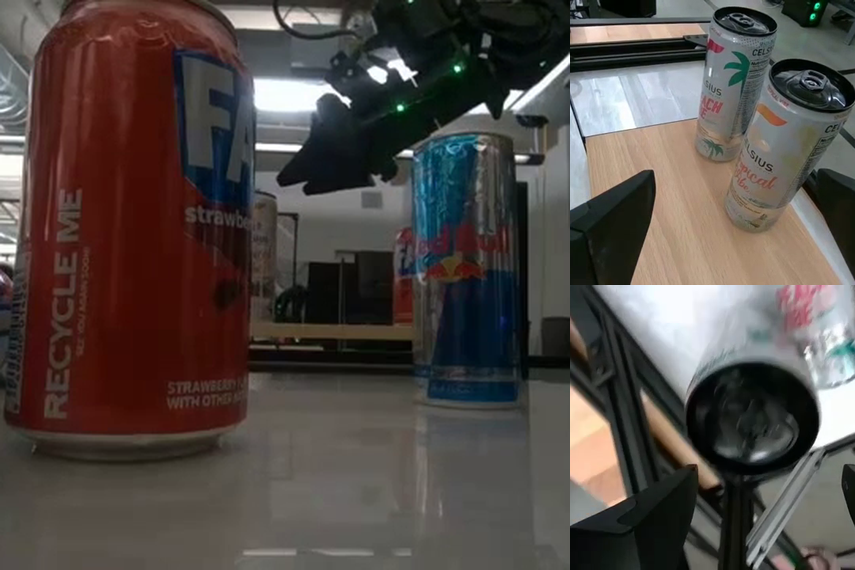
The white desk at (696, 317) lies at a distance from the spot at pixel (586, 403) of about 6.0 inches.
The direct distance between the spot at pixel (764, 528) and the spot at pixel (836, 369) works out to 8.0 inches.
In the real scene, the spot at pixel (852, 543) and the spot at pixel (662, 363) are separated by 68.4 inches, point to point.
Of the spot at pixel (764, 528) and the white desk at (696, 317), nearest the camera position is the white desk at (696, 317).
